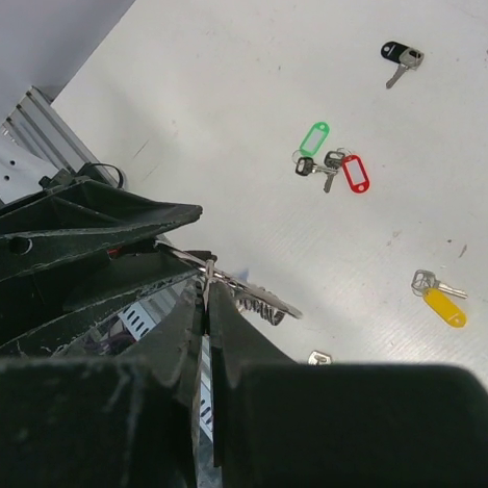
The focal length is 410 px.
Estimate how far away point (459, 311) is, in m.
0.413
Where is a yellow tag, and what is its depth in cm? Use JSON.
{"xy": [436, 300], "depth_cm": 42.4}
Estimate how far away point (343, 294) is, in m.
0.465
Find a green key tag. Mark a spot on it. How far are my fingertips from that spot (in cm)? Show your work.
Where the fingertips would meet: pixel (206, 289), depth ≈ 14.9 cm
Green key tag: pixel (318, 133), depth ≈ 50.7 cm
Forward = object depth - fingertip depth = 50.7 - 14.9 = 35.8 cm
Right of the fingertips ≈ 13.7 cm
Down from the fingertips ≈ -15.2 cm
Straight-line distance = sqrt(forward^2 + right^2 + down^2) = sqrt(35.8^2 + 13.7^2 + (-15.2)^2) = 41.2 cm
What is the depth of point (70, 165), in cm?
65.2
